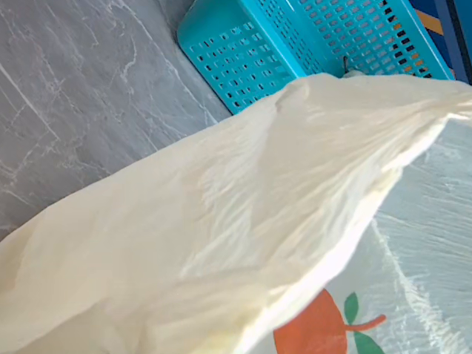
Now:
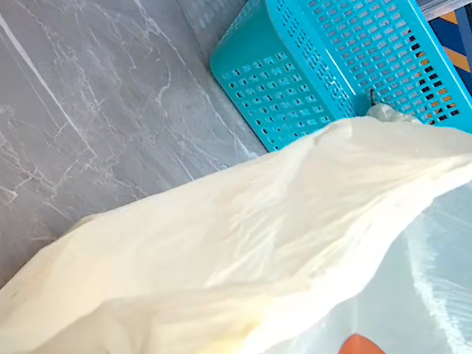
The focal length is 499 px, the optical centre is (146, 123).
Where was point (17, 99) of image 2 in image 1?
out of view
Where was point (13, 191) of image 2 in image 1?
out of view
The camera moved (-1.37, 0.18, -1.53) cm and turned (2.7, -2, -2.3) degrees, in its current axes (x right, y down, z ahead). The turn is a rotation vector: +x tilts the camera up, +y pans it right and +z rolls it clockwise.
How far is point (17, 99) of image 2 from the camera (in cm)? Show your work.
In image 1: out of view, so can't triangulate
Estimated depth ≈ 34.0 cm
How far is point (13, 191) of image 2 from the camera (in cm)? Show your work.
In image 1: out of view, so can't triangulate
Estimated depth ≈ 32.0 cm
